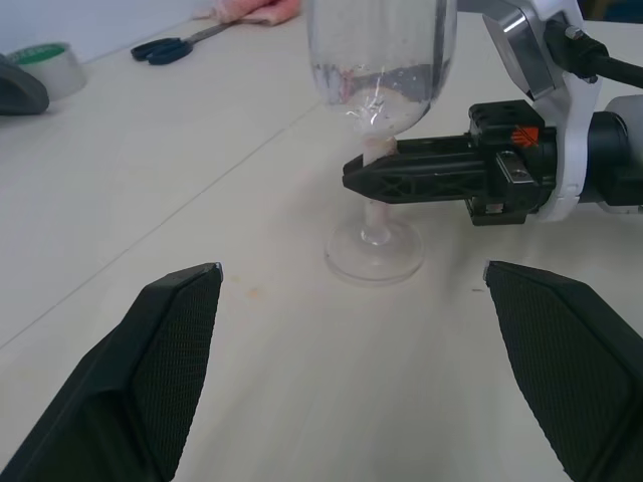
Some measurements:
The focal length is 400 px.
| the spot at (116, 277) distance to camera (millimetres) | 271 |
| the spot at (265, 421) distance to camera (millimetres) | 194 |
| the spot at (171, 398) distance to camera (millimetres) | 70 |
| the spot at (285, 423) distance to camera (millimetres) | 193 |
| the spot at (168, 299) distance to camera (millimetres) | 73 |
